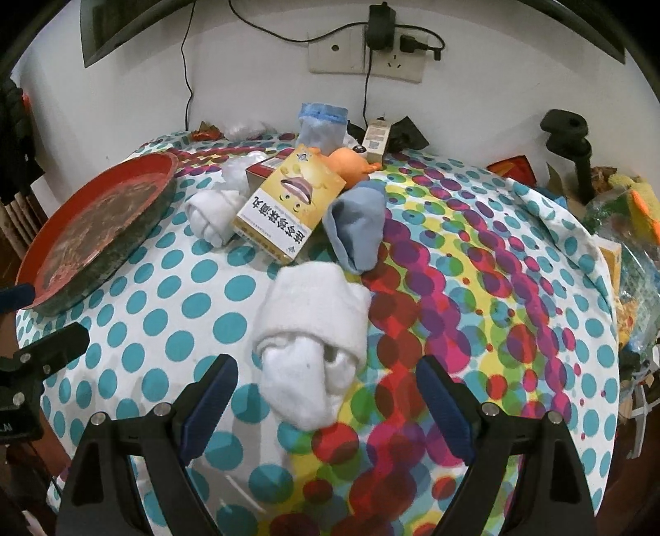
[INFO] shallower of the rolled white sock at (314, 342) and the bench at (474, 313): The rolled white sock.
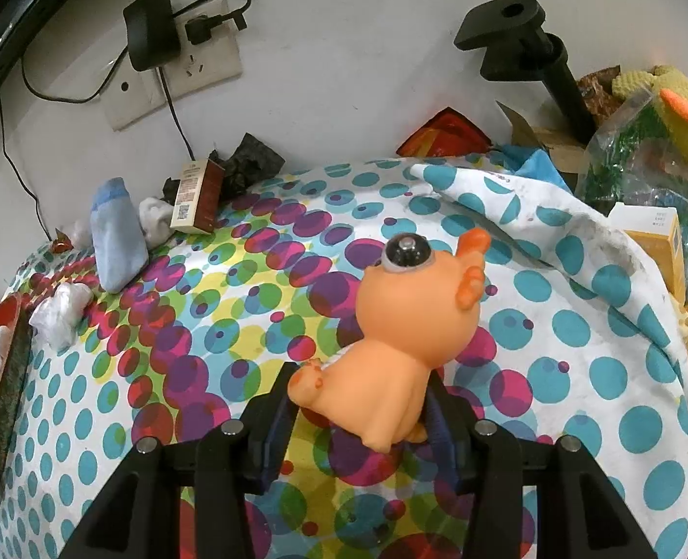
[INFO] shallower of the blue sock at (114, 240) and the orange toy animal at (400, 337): The orange toy animal.
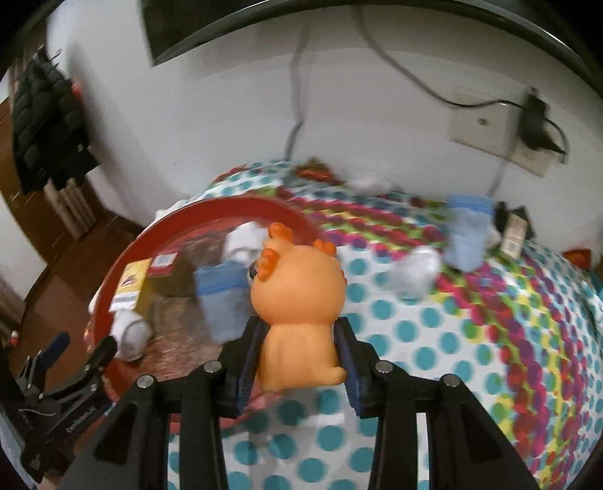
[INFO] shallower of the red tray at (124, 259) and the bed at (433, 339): The bed.
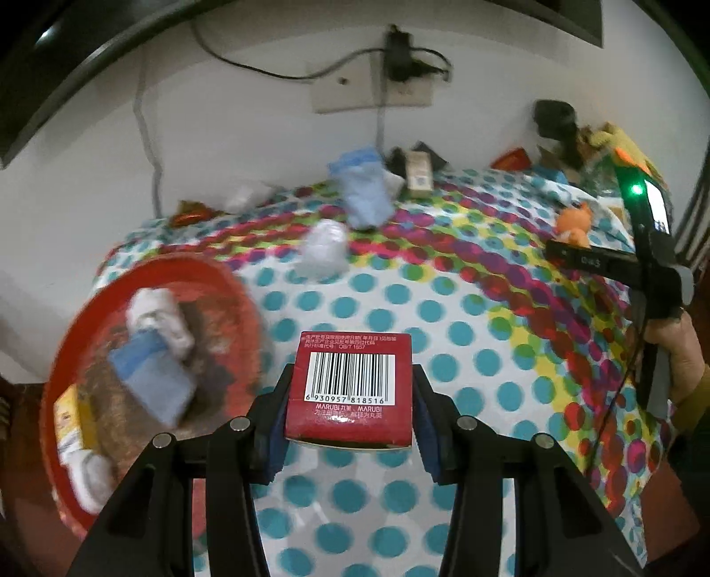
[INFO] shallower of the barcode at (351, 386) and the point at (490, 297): The barcode at (351, 386).
